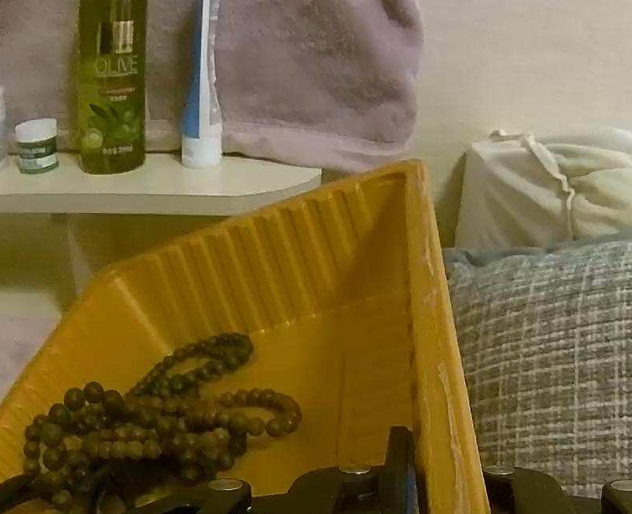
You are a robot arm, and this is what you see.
The surface at x=12, y=151 has a depth from the camera of 40.3 centimetres.
Checking the surface at x=474, y=481 against the surface at x=129, y=234, the one with less depth is the surface at x=474, y=481.
From the viewpoint of this photo, the surface at x=338, y=131 is 40.3 centimetres away.
For the surface at x=60, y=325 versus the surface at x=476, y=287, closer to the camera is the surface at x=60, y=325.
From where the picture was taken, the surface at x=582, y=277 is about 28.3 centimetres away.
